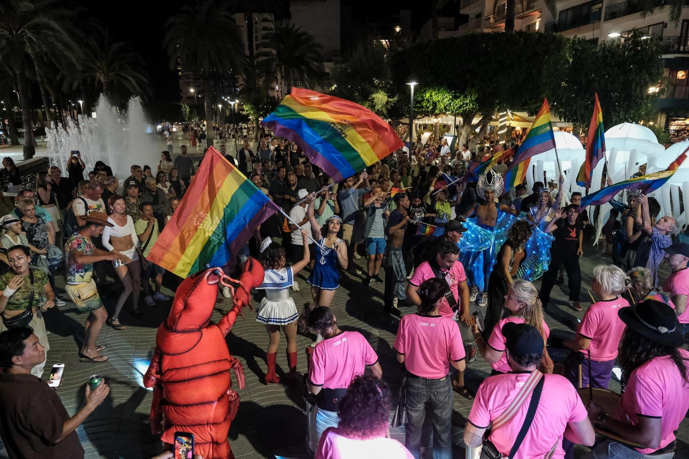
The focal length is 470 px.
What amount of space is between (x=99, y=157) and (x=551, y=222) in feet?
85.9

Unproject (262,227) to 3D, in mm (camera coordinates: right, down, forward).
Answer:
(-1614, -41, 9258)

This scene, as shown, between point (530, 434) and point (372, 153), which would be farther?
point (372, 153)

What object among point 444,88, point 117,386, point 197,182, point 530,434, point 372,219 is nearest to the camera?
point 530,434

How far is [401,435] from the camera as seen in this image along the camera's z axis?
4133 mm

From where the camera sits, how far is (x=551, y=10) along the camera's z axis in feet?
90.7

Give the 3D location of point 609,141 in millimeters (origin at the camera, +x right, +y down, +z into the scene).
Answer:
(6416, -2126, 11406)

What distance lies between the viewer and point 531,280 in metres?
7.84

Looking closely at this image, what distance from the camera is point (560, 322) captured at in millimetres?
7148

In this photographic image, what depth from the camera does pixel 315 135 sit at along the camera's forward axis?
6148 millimetres

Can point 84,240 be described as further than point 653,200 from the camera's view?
No

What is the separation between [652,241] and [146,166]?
32.9 ft

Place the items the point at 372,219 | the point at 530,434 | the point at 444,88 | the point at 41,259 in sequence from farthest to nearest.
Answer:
the point at 444,88
the point at 372,219
the point at 41,259
the point at 530,434

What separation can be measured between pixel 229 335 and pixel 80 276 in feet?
6.93

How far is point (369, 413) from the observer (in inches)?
92.6

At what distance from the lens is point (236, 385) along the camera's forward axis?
5492 mm

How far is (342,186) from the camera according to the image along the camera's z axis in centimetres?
1217

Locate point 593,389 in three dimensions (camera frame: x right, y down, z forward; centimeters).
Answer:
(191, 123, 362)

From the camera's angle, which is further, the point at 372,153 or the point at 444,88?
the point at 444,88

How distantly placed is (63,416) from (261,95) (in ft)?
157

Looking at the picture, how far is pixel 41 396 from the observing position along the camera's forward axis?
2.90 m

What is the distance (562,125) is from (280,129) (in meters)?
31.4

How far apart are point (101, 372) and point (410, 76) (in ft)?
81.4
